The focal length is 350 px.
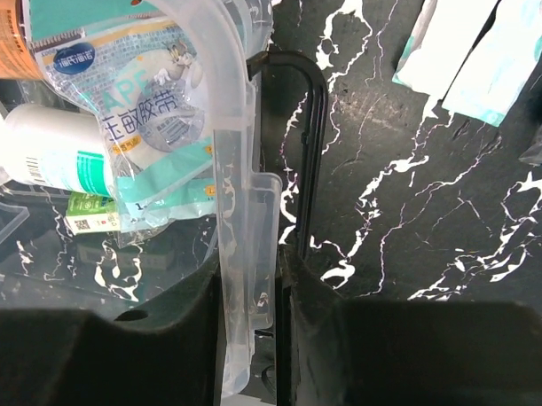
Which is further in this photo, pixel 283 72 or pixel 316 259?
pixel 316 259

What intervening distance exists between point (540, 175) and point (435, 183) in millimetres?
62

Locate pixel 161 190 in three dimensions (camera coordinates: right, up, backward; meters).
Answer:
(-0.053, 0.006, -0.168)

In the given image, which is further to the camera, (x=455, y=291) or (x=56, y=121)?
(x=455, y=291)

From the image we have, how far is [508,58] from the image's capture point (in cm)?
16.7

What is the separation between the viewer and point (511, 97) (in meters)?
0.171

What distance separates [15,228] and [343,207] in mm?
257

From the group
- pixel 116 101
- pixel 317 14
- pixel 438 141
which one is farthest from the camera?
pixel 438 141

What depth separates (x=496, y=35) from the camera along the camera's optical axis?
165 mm

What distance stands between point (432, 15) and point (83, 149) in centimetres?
18.2

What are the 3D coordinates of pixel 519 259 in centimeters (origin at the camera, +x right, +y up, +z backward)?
(18.1, -4.1, -25.0)

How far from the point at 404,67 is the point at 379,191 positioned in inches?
3.16

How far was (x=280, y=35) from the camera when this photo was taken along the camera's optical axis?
179 mm

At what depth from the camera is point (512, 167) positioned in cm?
20.9

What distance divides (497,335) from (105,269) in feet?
1.027

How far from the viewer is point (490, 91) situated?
176mm

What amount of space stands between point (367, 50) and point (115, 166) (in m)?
0.136

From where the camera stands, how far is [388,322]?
0.040 m

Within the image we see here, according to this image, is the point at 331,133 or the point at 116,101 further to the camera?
the point at 331,133

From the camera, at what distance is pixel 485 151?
0.204 metres

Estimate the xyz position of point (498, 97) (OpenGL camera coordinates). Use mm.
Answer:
(115, 54, -175)

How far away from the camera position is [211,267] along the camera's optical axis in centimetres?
11.4

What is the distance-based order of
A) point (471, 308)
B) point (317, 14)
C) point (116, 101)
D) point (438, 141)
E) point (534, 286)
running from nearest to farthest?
point (471, 308), point (116, 101), point (317, 14), point (438, 141), point (534, 286)
